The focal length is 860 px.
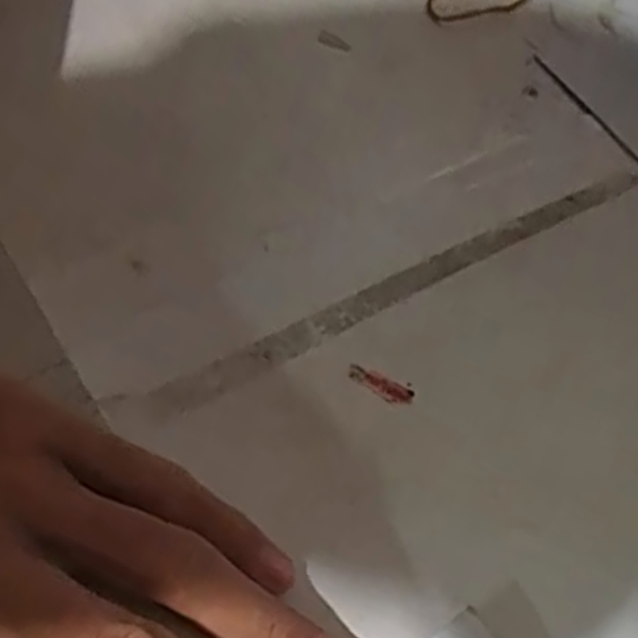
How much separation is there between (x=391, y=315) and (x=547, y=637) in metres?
0.111

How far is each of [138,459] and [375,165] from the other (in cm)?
15.1

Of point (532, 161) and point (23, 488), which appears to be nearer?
point (23, 488)

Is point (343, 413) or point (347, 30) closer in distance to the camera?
point (343, 413)

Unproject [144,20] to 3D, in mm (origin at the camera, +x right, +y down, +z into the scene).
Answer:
(-68, -117, 367)

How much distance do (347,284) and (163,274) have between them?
6.2cm

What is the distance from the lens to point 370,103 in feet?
1.123

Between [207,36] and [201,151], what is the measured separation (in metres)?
0.058

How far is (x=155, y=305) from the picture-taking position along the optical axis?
0.290 meters

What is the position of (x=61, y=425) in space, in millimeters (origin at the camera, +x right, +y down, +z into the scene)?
(-63, 27, 218)

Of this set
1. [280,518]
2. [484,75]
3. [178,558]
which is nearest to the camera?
[178,558]

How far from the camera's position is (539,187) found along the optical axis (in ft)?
1.019

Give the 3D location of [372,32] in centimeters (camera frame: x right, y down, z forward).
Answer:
(2.3, -11.4, 35.9)

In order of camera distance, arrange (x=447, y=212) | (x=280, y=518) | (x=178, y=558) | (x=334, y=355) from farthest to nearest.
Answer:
(x=447, y=212) > (x=334, y=355) > (x=280, y=518) > (x=178, y=558)

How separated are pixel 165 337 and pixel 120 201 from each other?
0.201ft

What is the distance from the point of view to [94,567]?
0.199m

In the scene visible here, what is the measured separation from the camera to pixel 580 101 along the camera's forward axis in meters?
0.332

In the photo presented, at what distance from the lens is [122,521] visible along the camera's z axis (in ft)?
0.674

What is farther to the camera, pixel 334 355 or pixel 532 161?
pixel 532 161

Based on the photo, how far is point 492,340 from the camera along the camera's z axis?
10.69 inches

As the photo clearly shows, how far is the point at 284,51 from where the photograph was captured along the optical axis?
36.0 cm

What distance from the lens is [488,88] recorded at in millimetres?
340

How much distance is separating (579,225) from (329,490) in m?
0.131
